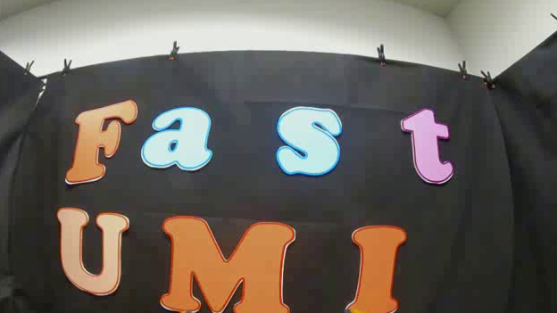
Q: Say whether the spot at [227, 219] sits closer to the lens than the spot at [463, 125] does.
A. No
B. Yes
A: B
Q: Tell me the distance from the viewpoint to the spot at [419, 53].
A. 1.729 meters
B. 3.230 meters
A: A
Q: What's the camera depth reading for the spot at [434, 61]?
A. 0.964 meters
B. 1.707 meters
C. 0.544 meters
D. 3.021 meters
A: B
